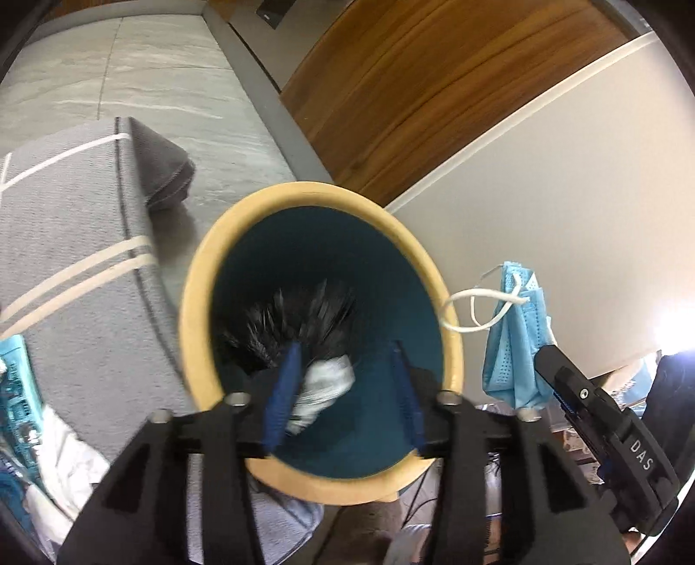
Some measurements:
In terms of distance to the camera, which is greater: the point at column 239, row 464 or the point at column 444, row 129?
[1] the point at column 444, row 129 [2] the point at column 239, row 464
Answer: [1] the point at column 444, row 129
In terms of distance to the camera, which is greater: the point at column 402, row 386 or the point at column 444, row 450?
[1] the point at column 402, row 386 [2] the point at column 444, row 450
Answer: [1] the point at column 402, row 386
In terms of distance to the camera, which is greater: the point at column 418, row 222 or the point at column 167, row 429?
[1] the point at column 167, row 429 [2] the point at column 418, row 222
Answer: [2] the point at column 418, row 222
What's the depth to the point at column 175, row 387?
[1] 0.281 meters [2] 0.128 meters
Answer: [2] 0.128 meters
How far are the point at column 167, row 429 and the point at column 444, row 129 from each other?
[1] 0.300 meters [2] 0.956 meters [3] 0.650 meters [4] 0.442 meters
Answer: [4] 0.442 meters
